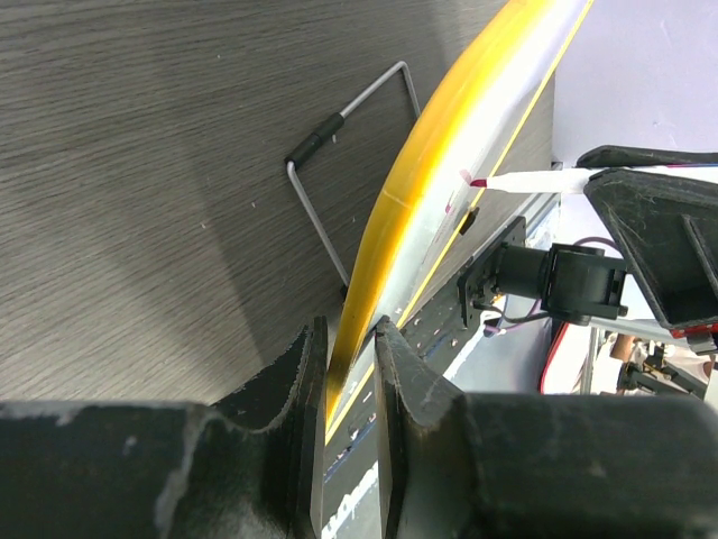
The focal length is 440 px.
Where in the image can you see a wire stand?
(337, 124)

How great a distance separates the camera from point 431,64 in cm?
37.9

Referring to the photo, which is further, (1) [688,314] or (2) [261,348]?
(2) [261,348]

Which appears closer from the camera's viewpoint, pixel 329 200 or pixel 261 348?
pixel 261 348

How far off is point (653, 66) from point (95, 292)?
2.402 feet

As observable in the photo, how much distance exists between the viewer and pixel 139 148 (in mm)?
197

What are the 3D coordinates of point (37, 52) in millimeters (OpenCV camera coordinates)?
(-120, -82, 162)

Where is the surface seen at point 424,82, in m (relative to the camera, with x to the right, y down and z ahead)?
(0.055, -0.162, 0.374)

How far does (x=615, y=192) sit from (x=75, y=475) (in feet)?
0.592

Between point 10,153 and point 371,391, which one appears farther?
point 371,391

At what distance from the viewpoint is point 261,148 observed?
0.252 metres

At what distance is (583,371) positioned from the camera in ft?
3.942

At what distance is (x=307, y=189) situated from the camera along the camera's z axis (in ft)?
0.940

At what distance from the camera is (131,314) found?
208mm

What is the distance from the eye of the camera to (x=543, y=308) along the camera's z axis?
0.526 metres

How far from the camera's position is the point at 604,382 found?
55.83 inches

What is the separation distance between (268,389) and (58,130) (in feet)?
0.508

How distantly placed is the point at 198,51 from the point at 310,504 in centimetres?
21.3
